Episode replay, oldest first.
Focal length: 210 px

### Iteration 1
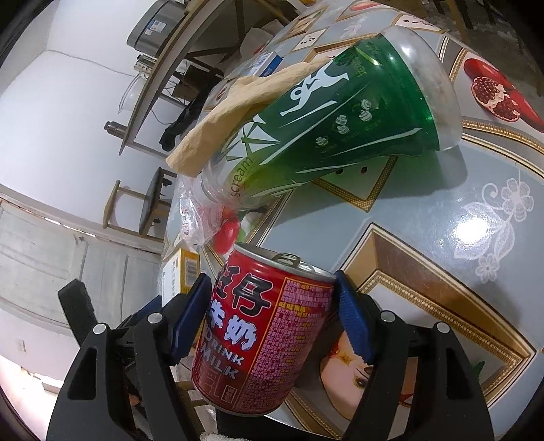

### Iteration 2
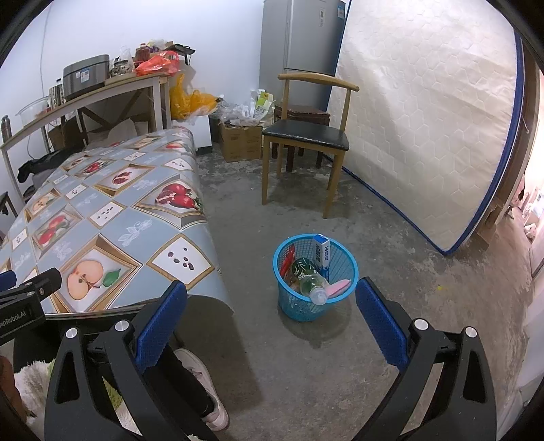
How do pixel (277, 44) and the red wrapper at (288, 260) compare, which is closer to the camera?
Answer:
The red wrapper at (288, 260) is closer to the camera.
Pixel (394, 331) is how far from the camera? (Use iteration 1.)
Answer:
Roughly 6.2 cm from the viewpoint.
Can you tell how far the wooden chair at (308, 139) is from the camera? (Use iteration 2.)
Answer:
That's 86.1 cm.
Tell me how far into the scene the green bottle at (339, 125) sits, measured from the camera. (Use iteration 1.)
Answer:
Close to 8.5 cm.
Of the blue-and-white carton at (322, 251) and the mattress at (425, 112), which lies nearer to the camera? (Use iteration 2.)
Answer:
The blue-and-white carton is closest.
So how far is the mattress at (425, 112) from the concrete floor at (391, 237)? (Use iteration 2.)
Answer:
Looks like 79.9 cm.
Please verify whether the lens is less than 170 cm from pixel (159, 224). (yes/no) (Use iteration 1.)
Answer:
yes
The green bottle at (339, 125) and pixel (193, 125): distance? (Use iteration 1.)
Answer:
approx 118.2 cm
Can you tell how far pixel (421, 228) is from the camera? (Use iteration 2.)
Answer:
Pixel (421, 228) sits about 105.5 cm away.
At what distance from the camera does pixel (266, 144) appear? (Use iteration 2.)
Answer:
94.0 cm from the camera.
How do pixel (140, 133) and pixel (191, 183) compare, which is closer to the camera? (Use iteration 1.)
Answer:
That's pixel (191, 183).
